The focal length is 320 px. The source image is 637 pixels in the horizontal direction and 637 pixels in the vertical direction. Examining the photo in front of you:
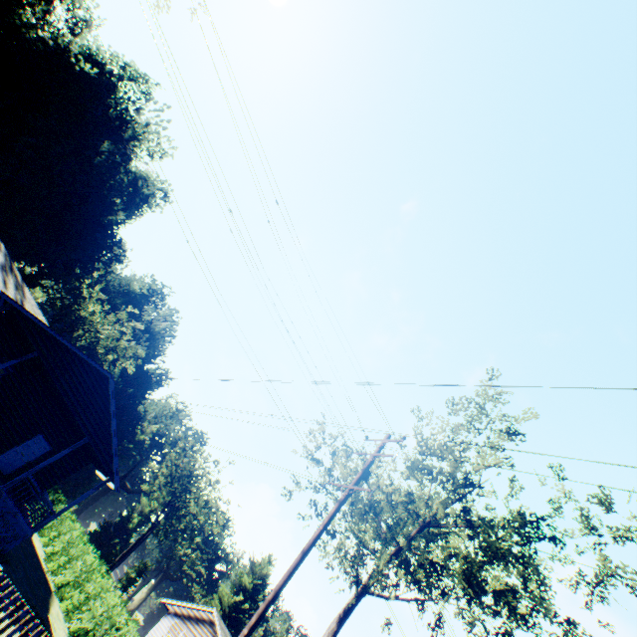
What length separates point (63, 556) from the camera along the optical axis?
2219 centimetres

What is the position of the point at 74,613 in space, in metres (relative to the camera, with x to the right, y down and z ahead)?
(-13.33, 16.10, 17.38)

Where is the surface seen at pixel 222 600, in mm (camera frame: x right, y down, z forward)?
(-18000, 52879, 59688)

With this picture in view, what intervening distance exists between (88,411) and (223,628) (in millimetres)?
22978

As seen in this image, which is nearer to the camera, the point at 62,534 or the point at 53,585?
the point at 53,585

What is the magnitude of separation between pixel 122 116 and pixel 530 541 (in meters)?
61.8

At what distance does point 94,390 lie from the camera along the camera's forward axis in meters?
17.0

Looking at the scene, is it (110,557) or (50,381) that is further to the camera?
(110,557)

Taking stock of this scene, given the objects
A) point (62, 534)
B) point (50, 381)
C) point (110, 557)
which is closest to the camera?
point (50, 381)

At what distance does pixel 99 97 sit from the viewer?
139 feet

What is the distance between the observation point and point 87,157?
35.6m

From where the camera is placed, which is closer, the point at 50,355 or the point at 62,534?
the point at 50,355

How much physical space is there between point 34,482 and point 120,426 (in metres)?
52.1

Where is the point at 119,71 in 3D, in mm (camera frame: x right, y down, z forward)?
(-29302, -36498, 47000)

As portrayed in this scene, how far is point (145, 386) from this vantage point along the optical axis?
65.1 metres

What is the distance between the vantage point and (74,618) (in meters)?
17.2

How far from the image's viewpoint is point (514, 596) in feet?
42.2

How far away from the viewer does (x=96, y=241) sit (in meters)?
49.0

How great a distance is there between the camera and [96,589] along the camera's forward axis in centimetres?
1858

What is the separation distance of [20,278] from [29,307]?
9.17 ft

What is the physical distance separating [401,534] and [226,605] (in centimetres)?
6486

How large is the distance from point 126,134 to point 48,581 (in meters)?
51.8

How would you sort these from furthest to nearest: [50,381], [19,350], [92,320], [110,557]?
[110,557] → [92,320] → [19,350] → [50,381]
